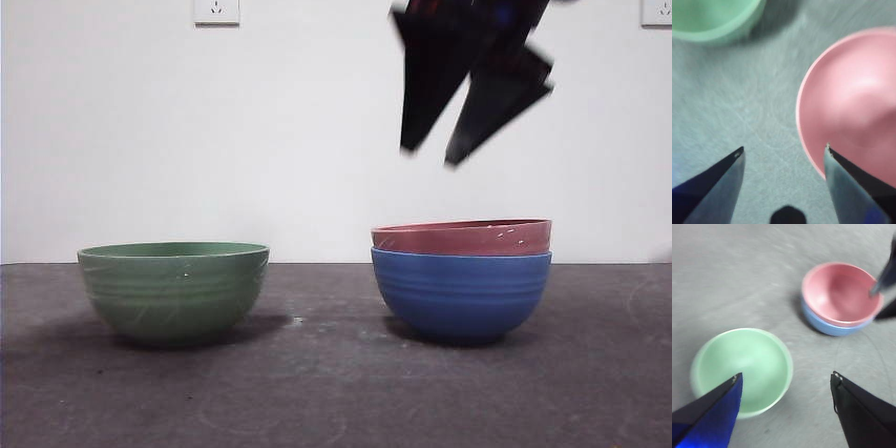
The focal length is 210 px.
How far is the red bowl at 870,102 laterally from where the fingertips are? Report lengths in millimetres. Answer in a sentence. -> In the left-right direction, the red bowl at 870,102 is displaced from the claw by 101 mm right.
From the tips of the fingers, how far forward along the approach axis is the red bowl at 870,102? Report lengths in millimetres. Answer in a sentence. -> Depth-wise, along the approach, the red bowl at 870,102 lies in front of the fingers by 121 mm.
